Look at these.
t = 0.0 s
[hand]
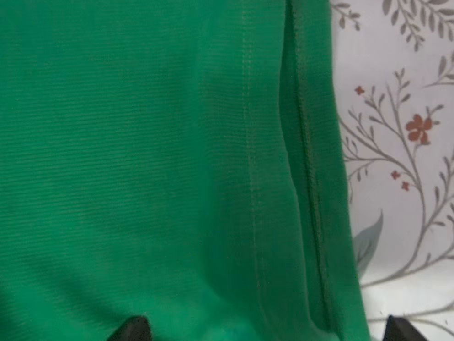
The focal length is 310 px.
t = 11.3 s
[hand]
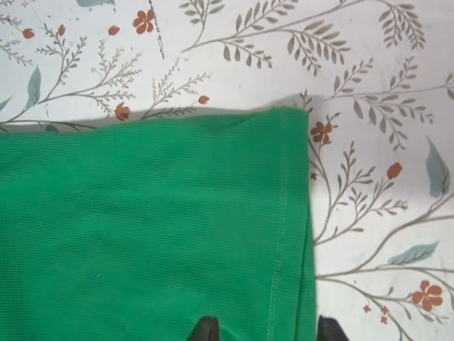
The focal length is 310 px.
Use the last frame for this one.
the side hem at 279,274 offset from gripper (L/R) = Right 0.9 cm
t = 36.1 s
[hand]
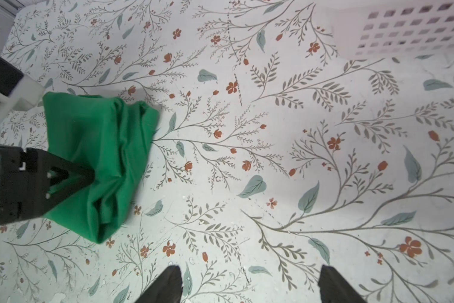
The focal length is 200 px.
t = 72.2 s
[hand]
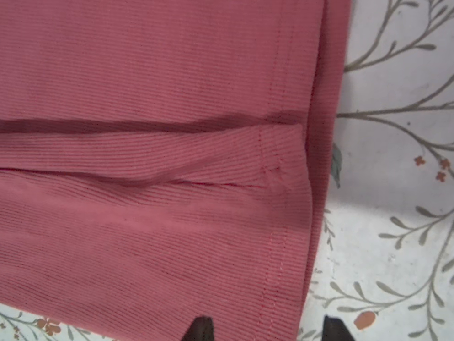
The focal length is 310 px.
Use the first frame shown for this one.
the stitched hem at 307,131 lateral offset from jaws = Right 1.9 cm
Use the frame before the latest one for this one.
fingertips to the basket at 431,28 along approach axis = 11.8 cm
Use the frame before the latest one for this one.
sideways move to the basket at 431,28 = Right 14.2 cm
